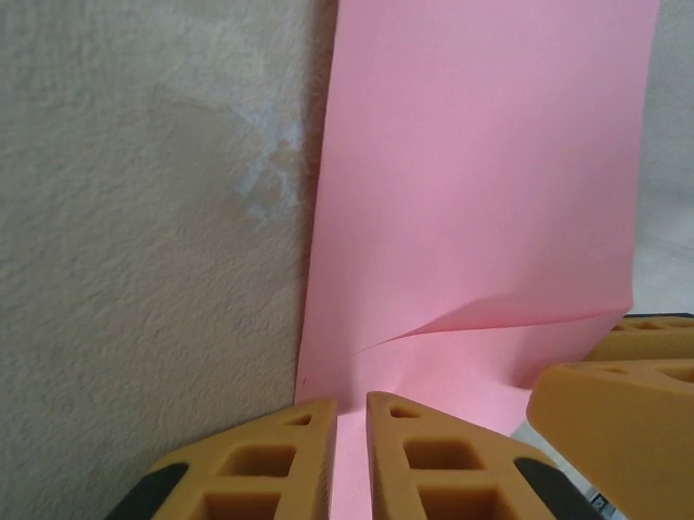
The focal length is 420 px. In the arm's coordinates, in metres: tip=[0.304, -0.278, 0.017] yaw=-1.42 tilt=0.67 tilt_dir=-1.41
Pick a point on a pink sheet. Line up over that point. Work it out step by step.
Pink sheet: pixel (471, 255)
Where the gripper would land: (343, 409)
Gap right in the picture ≈ 0.037 m
Gap up in the picture ≈ 0.029 m
Picture right, in the arm's axes = (cos(yaw), sin(yaw)) = (cos(-1.42), sin(-1.42)) = (0.150, -0.989)
Picture up, in the arm's axes = (-sin(yaw), cos(yaw)) = (0.989, 0.150)
Move = gap right × picture right + gap up × picture up = 0.037 × (0.150, -0.989) + 0.029 × (0.989, 0.150) = (0.034, -0.032) m
Goal = tip + move = (0.304, -0.278) + (0.034, -0.032) = (0.338, -0.310) m
Length of the move = √(0.034² + (-0.032)²) = 0.047 m
Lined up to begin with (within 0.02 m)? 0.047 ≥ 0.02, so no
